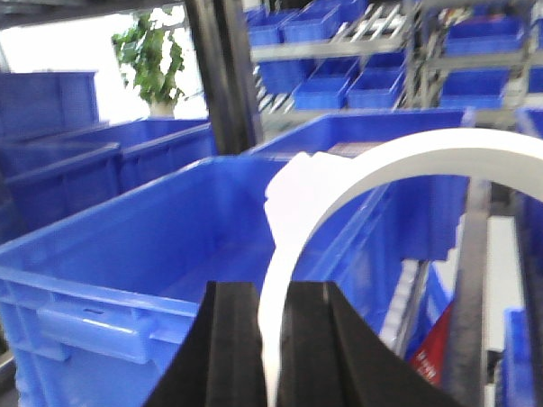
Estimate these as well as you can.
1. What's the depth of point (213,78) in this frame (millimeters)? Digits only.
973
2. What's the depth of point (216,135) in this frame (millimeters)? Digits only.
1028
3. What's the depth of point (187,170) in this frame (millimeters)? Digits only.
664
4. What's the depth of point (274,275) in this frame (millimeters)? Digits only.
107
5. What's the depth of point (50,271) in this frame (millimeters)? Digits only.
450
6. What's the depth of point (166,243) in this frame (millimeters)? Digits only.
615
